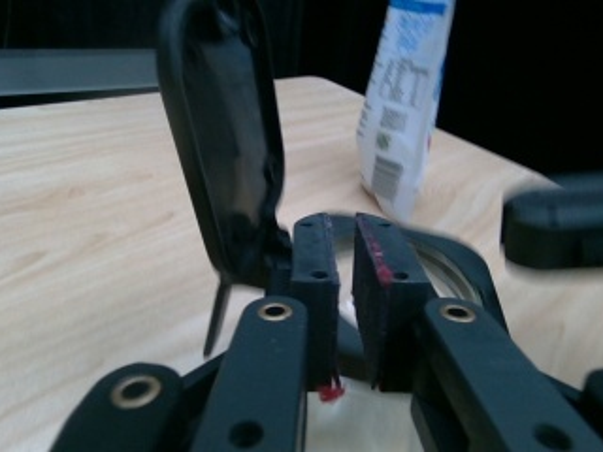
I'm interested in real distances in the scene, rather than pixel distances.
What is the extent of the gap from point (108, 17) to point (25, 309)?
156.6 cm

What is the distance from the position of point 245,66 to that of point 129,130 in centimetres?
32.7

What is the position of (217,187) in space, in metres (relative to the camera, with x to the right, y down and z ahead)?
(-0.021, -0.010, 0.104)

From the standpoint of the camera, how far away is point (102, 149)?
356mm

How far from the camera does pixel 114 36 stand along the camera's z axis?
148.6cm

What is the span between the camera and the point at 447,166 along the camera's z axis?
434 millimetres

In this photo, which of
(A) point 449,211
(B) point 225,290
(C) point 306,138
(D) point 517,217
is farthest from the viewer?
(C) point 306,138

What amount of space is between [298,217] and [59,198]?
0.173 metres

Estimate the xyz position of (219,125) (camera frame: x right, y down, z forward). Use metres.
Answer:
(-0.020, -0.025, 0.102)

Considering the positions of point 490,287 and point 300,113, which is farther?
point 300,113

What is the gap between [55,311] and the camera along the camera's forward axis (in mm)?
211

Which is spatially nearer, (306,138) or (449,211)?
(449,211)

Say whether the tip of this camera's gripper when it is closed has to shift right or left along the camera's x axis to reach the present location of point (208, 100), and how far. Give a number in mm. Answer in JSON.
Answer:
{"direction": "left", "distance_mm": 31}

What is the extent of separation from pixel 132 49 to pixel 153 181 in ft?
4.760

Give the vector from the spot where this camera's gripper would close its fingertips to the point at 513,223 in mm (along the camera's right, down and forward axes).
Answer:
(58, -8, 16)

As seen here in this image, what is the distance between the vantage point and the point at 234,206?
115mm

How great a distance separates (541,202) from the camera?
13.0 cm

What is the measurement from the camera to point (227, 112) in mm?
101

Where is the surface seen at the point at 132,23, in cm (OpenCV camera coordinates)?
(-62.0, -74.5, 149.7)

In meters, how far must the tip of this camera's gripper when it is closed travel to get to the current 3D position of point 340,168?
0.289

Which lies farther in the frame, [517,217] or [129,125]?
[129,125]

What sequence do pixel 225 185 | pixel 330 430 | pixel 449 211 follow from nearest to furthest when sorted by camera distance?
1. pixel 225 185
2. pixel 330 430
3. pixel 449 211

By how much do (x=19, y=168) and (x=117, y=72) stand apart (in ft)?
4.611

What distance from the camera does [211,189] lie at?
0.101m

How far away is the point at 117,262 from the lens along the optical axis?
24.7 centimetres

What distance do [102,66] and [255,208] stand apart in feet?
5.385

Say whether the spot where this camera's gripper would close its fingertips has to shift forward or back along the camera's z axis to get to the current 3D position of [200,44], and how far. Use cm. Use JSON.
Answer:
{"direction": "back", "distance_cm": 2.4}
